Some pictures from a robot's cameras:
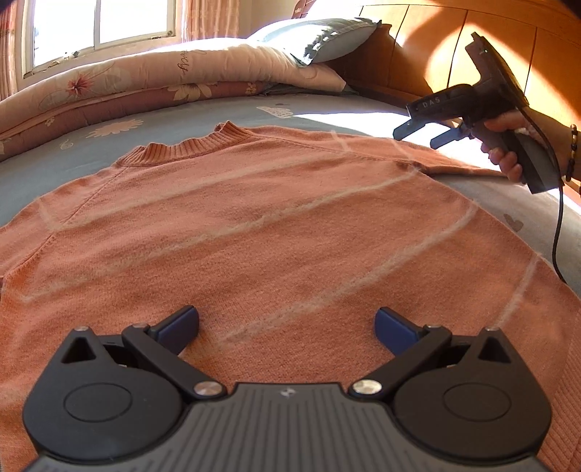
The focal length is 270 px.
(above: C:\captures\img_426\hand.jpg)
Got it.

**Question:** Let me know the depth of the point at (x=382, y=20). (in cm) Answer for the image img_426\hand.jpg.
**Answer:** around 75cm

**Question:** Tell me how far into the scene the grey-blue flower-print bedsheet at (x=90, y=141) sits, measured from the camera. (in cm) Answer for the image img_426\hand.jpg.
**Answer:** around 44cm

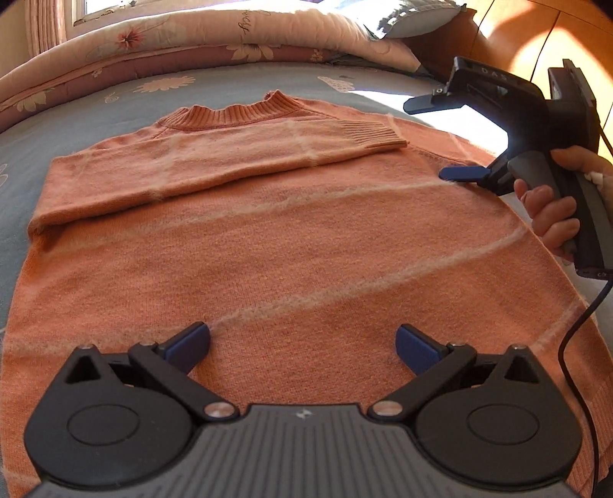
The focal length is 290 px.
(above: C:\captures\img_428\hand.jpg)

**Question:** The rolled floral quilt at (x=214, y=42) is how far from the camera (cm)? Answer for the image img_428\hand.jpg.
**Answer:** around 61cm

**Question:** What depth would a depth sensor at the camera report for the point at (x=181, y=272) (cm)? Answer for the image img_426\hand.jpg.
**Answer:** around 17cm

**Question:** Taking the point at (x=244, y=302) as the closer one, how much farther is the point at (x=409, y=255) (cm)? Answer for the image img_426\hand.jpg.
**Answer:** around 4cm

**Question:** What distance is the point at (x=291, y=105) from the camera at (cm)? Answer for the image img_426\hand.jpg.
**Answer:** around 66cm

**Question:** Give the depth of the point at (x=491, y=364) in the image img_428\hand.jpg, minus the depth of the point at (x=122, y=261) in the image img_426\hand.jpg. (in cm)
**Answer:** -10cm

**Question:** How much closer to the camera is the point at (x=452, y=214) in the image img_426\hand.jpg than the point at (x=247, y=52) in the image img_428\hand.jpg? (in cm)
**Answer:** 42cm

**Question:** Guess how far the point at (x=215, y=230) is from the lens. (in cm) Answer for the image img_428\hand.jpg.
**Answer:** around 20cm

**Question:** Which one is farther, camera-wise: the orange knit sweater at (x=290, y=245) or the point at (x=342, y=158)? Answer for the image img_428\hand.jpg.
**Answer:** the point at (x=342, y=158)

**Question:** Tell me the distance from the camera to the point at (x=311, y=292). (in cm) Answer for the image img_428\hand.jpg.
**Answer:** around 17cm

